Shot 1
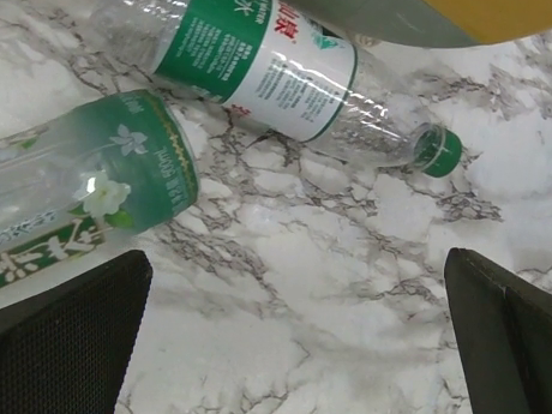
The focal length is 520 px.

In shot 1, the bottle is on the left.
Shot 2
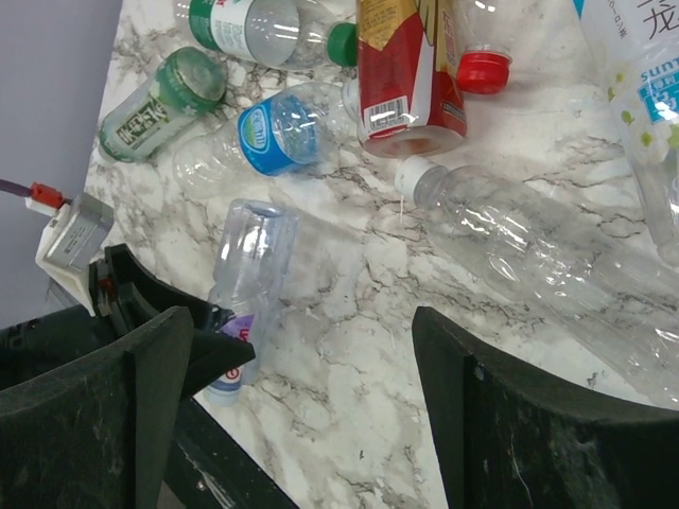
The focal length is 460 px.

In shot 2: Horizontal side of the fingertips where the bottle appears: right
